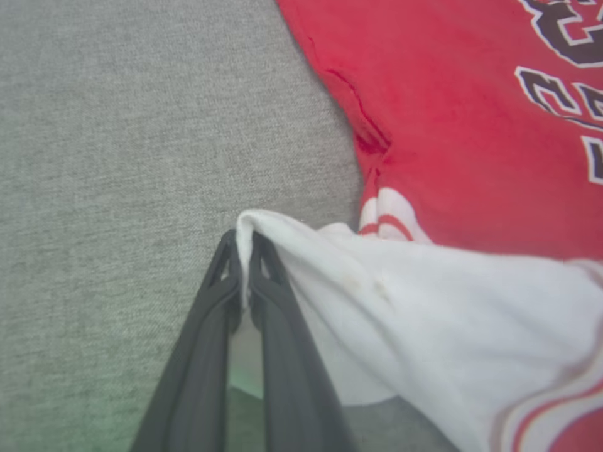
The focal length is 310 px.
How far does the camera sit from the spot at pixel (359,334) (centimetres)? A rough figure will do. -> About 9 centimetres.
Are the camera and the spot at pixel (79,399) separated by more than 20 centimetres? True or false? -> false
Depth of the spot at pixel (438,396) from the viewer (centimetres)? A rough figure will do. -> Roughly 9 centimetres from the viewpoint.
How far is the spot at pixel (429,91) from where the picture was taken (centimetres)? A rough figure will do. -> Looks like 14 centimetres.
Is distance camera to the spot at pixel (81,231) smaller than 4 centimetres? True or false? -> false
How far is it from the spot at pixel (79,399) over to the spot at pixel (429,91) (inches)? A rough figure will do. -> Estimated: 7 inches.
